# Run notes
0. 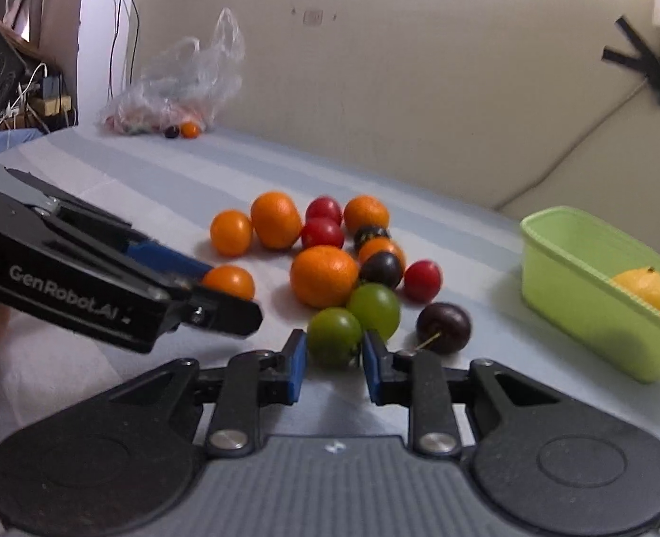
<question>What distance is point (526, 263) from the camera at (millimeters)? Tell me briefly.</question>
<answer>Estimated at 219 mm.</answer>
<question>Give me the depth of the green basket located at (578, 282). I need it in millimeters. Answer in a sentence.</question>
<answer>The green basket located at (578, 282) sits about 179 mm away.</answer>
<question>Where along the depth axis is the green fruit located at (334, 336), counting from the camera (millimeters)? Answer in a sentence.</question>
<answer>The depth is 147 mm.</answer>
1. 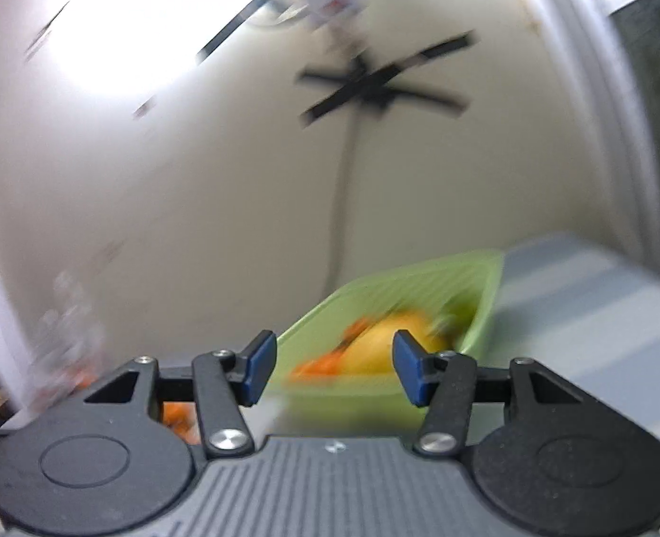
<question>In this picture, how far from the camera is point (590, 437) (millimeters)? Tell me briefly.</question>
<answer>Roughly 47 mm from the viewpoint.</answer>
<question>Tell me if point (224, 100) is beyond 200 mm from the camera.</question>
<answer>yep</answer>
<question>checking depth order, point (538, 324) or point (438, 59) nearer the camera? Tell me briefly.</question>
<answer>Point (538, 324).</answer>
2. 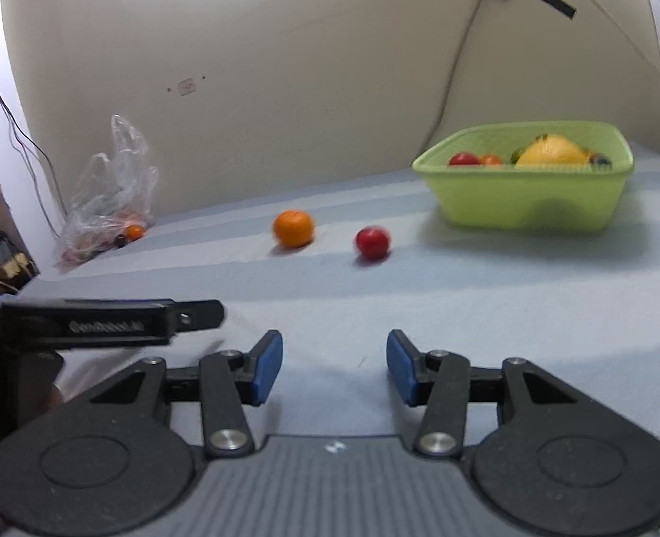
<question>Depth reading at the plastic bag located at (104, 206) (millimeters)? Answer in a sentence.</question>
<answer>The camera is 538 mm from the plastic bag located at (104, 206).</answer>
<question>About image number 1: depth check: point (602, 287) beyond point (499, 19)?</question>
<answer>nope</answer>
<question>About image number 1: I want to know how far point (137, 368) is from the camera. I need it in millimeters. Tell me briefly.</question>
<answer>Maybe 79 mm.</answer>
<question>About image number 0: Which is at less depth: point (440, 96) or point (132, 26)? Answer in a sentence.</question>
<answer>That would be point (440, 96).</answer>
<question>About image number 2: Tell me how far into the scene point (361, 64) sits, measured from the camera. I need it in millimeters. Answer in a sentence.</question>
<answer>I'd estimate 417 mm.</answer>
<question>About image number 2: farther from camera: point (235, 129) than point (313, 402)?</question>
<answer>yep</answer>
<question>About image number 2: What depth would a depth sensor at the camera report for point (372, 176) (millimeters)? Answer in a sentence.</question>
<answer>I'd say 486 mm.</answer>
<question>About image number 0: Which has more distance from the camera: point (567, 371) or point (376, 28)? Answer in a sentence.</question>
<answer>Point (376, 28), it's more distant.</answer>
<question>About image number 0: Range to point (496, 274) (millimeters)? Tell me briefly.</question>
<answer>262 mm from the camera.</answer>
